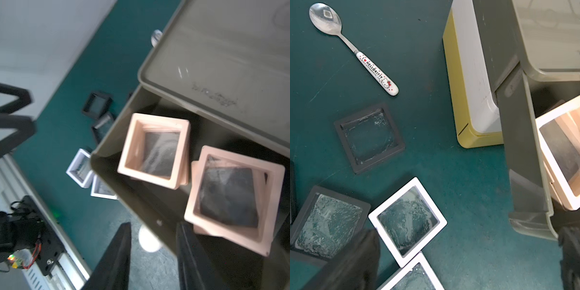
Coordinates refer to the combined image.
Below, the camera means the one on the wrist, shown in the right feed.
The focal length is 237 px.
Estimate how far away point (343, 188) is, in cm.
29.4
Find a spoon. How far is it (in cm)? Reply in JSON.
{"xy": [351, 46], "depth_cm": 35.5}
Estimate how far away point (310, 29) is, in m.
0.350
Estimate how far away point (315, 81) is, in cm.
32.6
